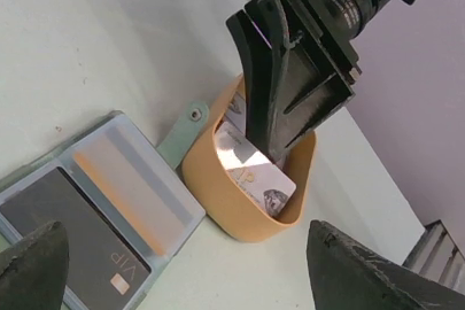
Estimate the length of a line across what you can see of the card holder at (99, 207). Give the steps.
Real span ≈ 10.3 cm
Opposite edges: (33, 160), (150, 287)
Apparent span = sqrt((150 - 33)^2 + (287 - 160)^2) = 173 px
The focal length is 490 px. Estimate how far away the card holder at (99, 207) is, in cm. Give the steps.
Distance from the camera = focal length * real span / apparent span = 490 * 10.3 / 173 = 29.2 cm
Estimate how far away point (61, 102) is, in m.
0.338
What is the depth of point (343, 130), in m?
0.682
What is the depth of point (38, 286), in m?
0.119
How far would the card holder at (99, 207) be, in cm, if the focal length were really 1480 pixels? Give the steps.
Distance from the camera = focal length * real span / apparent span = 1480 * 10.3 / 173 = 88.1 cm
